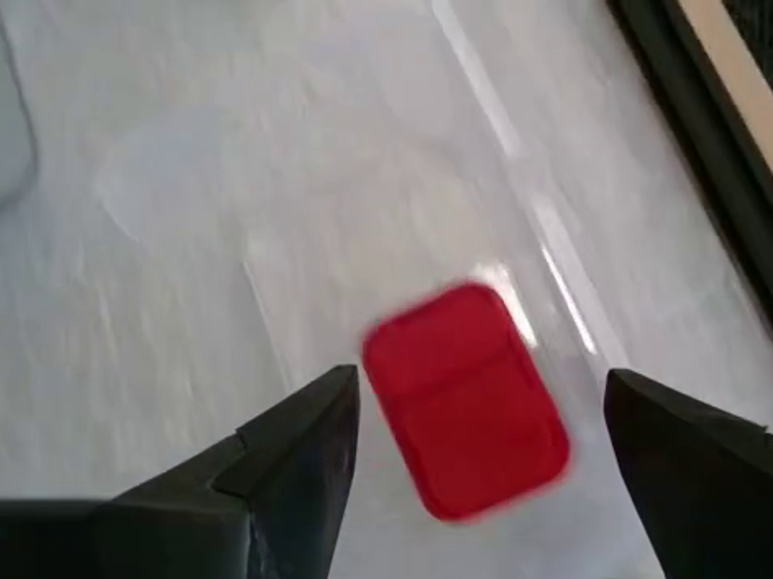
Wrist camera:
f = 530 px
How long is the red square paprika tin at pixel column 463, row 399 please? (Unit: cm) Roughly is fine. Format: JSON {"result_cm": 6}
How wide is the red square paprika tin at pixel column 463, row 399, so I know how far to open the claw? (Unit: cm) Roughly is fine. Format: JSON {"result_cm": 5}
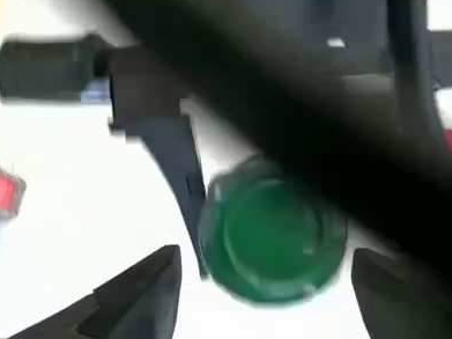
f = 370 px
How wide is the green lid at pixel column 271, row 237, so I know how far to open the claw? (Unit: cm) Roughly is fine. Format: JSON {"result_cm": 5}
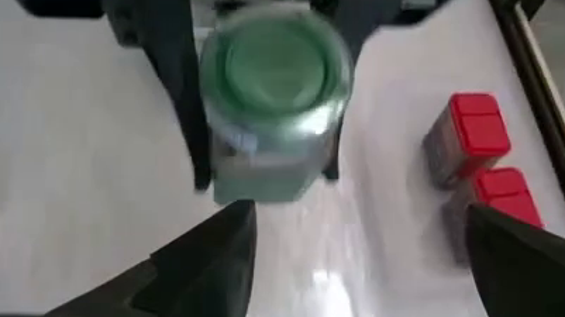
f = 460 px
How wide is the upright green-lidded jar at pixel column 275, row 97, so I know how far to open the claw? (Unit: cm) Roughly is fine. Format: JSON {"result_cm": 4}
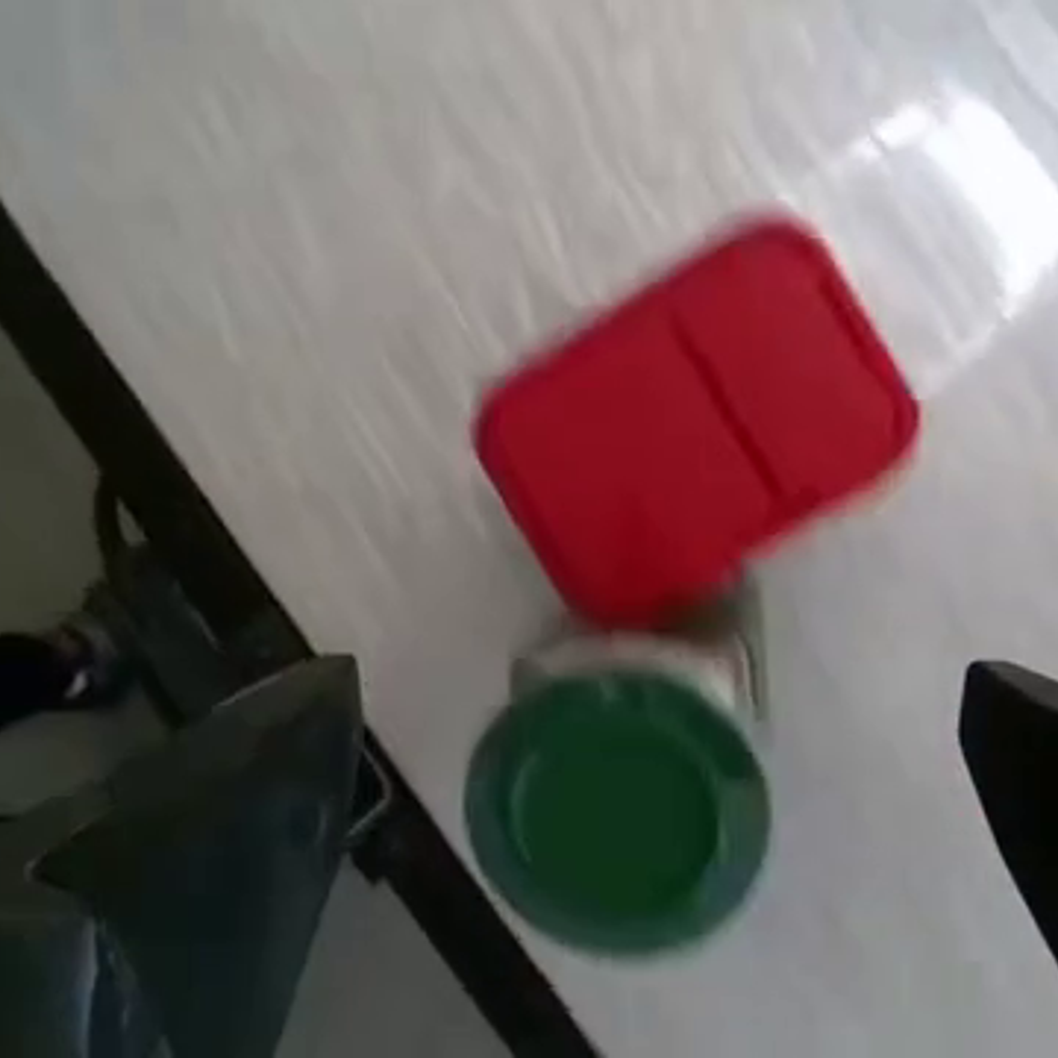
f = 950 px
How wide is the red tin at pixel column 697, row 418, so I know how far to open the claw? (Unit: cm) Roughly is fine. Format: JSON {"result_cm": 5}
